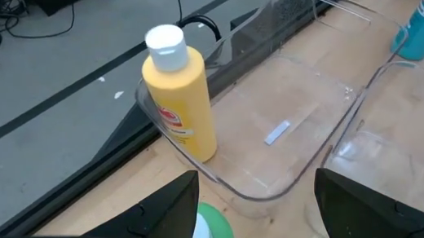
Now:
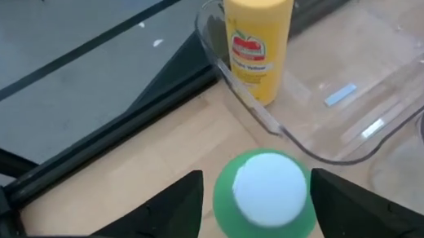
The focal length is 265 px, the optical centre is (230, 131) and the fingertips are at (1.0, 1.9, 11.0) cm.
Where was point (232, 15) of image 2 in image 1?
[154, 94]
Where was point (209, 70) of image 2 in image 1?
[153, 125]
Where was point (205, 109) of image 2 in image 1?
[153, 160]
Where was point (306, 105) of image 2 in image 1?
[245, 149]
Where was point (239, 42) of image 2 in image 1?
[162, 112]
